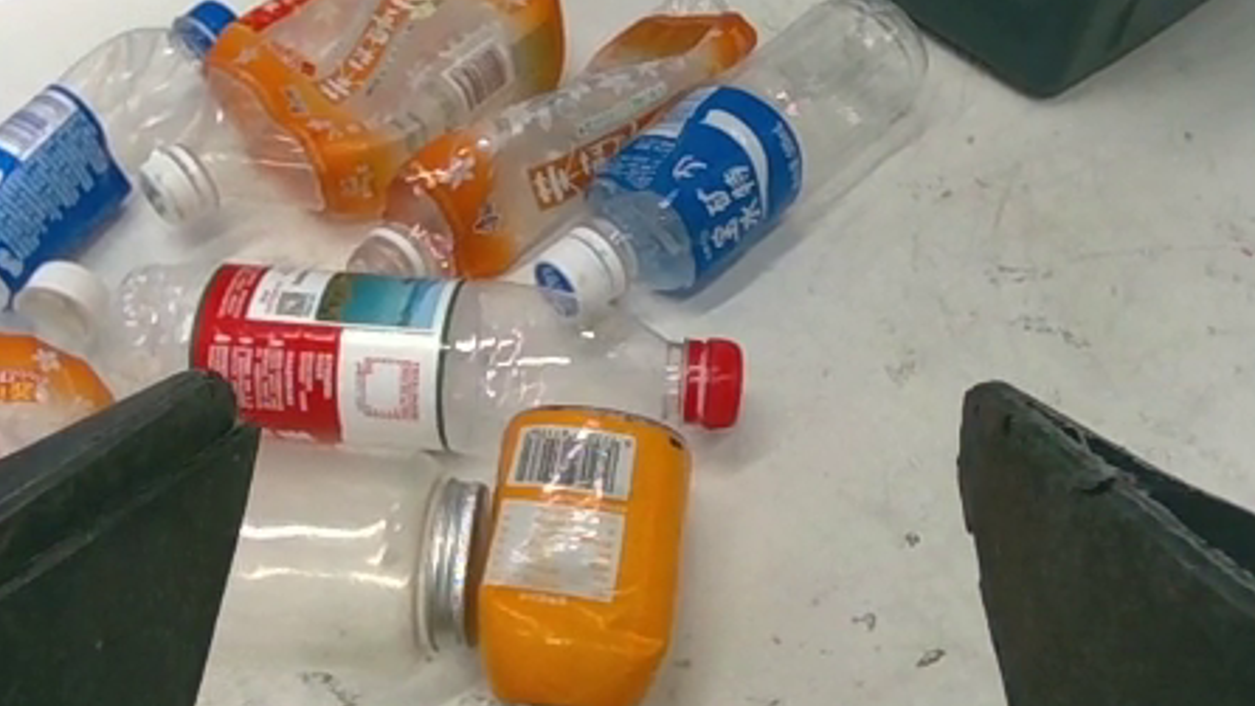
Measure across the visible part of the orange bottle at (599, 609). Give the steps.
Actual span: about 5.8 cm
Endpoints: (480, 596), (673, 617)
Span in pixels = sqrt((673 - 480)^2 + (617 - 596)^2) = 194 px
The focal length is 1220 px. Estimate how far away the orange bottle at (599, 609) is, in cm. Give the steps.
Depth = focal length * actual span / span in pixels = 1220 * 5.8 / 194 = 36.5 cm
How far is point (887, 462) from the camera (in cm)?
45.9
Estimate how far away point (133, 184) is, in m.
0.534
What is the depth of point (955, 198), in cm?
55.2
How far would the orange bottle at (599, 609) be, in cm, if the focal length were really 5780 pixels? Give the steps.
Depth = focal length * actual span / span in pixels = 5780 * 5.8 / 194 = 172.8 cm
